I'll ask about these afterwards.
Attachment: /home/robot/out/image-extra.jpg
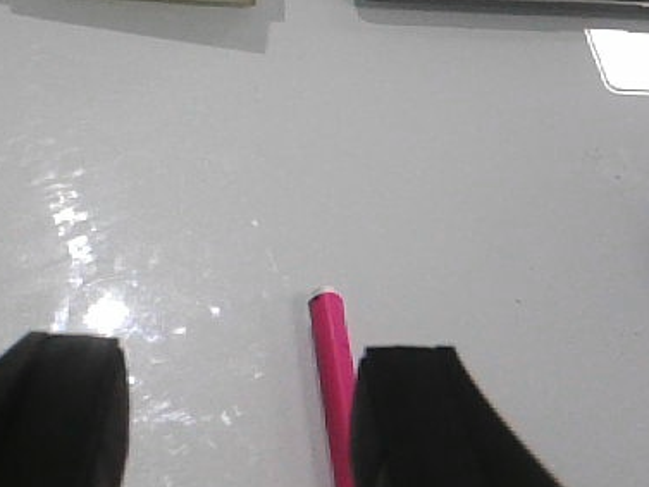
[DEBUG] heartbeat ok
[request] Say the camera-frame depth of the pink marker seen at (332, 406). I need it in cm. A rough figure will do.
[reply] 35 centimeters
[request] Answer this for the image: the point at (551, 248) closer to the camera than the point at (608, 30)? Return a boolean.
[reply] True
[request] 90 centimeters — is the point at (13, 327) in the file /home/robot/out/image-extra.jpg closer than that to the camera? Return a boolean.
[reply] True
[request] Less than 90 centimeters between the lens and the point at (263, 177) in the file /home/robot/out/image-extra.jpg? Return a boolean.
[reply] True
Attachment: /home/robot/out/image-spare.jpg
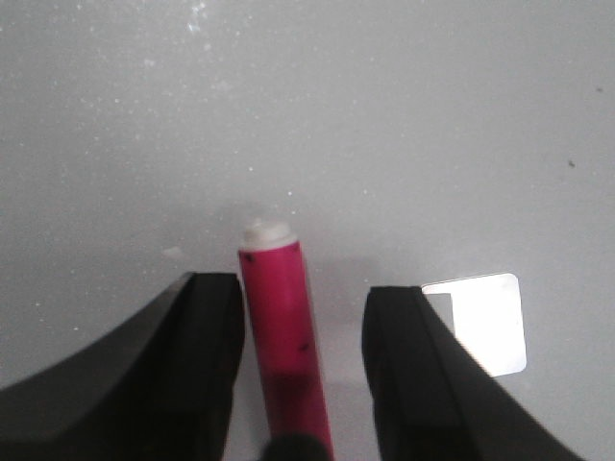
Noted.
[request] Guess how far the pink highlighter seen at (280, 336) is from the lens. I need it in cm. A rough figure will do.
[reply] 11 centimeters
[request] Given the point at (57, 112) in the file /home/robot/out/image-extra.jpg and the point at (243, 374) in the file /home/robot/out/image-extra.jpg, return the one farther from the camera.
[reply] The point at (57, 112) in the file /home/robot/out/image-extra.jpg
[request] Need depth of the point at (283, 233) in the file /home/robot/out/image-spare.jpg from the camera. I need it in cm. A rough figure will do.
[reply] 11 centimeters
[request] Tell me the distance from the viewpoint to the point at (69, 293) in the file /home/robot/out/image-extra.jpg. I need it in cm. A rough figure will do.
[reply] 37 centimeters
